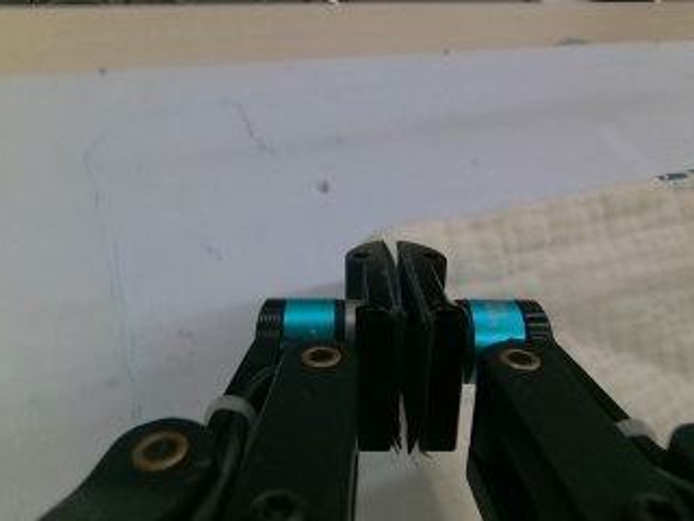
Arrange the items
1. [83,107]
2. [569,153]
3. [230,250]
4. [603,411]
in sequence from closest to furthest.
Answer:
[603,411] < [230,250] < [83,107] < [569,153]

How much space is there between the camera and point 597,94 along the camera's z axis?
1.080 ft

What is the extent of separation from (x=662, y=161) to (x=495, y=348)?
291 millimetres

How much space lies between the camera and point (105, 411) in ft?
0.459

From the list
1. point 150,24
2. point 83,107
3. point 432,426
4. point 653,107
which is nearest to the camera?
point 432,426

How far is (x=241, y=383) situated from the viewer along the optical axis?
76mm

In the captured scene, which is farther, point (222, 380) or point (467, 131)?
point (467, 131)

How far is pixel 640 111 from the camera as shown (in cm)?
32.8

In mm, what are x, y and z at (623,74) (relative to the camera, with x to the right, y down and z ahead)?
(211, -142, 357)

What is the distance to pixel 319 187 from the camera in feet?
0.694

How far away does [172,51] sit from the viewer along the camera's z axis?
0.247 m

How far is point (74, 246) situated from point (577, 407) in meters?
0.170

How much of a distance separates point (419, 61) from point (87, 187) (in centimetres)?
21.1

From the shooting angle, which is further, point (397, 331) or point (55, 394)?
point (55, 394)

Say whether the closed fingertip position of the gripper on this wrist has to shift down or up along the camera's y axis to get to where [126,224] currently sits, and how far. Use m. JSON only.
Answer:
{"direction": "up", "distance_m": 0.020}

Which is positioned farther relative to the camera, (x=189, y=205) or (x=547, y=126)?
(x=547, y=126)

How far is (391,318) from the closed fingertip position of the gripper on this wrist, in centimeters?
2.9

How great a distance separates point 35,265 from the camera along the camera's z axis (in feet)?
0.530

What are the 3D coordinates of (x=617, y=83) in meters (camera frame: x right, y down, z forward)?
(0.199, -0.130, 0.345)

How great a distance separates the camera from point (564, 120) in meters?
0.298

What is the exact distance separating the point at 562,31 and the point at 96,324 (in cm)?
40.1

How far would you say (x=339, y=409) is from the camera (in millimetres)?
61

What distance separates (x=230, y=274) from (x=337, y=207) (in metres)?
0.058

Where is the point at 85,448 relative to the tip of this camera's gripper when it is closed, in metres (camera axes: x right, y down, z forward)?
(-0.085, 0.048, 0.021)

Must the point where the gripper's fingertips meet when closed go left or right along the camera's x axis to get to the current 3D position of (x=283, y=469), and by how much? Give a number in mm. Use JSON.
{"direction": "left", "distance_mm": 17}

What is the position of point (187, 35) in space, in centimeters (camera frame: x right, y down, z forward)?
(-8.8, -12.4, 25.8)

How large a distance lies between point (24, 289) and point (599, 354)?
216 millimetres
